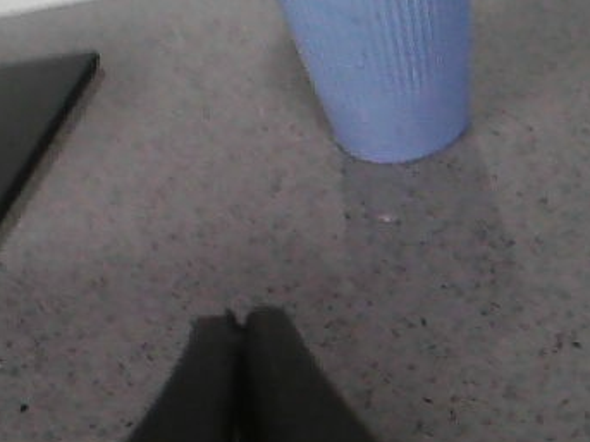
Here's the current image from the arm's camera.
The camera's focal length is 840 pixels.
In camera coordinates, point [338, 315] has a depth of 28.8 cm.
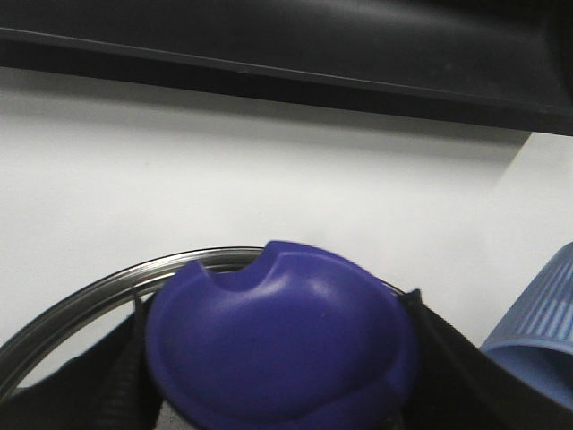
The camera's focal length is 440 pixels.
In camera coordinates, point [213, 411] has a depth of 8.7 cm.
